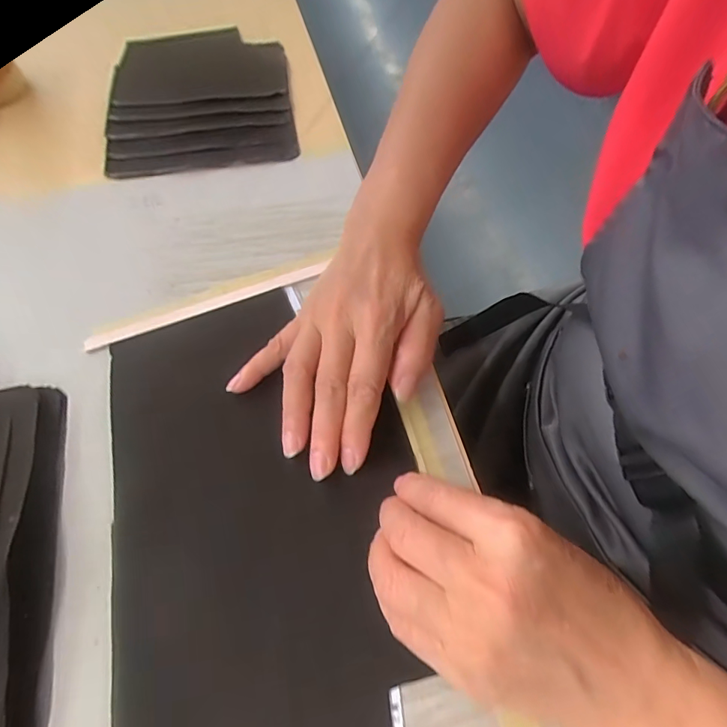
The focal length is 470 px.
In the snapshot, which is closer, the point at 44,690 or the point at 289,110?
the point at 44,690

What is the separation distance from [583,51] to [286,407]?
0.281 metres

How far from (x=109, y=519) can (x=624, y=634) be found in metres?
0.256

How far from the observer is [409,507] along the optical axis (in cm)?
22.8

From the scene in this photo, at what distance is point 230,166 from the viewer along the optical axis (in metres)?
0.416

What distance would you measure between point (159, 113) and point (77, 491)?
35.5 cm

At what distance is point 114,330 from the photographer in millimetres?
322

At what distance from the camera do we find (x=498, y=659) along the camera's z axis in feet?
0.592

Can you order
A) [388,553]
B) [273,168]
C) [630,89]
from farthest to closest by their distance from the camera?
[273,168] > [630,89] > [388,553]

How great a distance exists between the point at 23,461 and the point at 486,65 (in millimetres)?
382

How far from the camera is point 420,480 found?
0.238m

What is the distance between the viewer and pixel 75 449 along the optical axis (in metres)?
0.291

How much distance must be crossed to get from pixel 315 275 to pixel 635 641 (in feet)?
0.921

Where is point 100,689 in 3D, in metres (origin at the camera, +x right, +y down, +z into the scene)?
(-0.125, 0.155, 0.223)

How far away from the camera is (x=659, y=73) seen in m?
0.230

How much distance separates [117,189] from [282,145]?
0.147 metres

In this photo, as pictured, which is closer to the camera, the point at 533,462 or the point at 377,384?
the point at 377,384

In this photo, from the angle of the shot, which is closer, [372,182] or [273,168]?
[372,182]

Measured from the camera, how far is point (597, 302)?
27.9 centimetres

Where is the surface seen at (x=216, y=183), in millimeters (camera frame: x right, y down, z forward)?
(-126, -154, 403)

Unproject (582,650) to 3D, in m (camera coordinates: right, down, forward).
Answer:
(0.085, 0.111, 0.181)

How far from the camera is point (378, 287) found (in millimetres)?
285

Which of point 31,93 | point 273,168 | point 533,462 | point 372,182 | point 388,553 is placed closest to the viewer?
point 388,553
